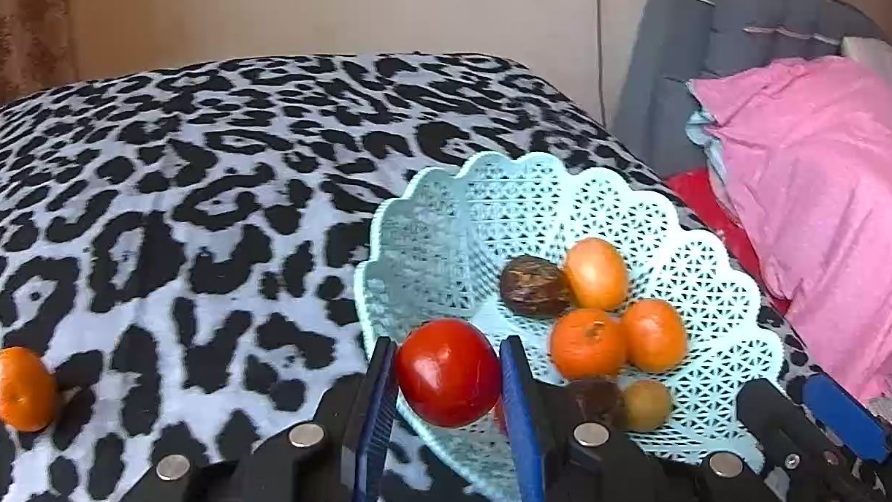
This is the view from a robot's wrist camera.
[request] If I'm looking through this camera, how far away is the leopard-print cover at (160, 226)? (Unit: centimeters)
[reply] 23.8
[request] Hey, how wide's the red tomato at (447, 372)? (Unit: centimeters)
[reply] 2.7
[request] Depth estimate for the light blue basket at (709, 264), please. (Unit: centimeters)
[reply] 24.2
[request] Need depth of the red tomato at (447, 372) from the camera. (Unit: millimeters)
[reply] 110
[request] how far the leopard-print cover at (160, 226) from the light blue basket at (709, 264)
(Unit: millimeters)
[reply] 339
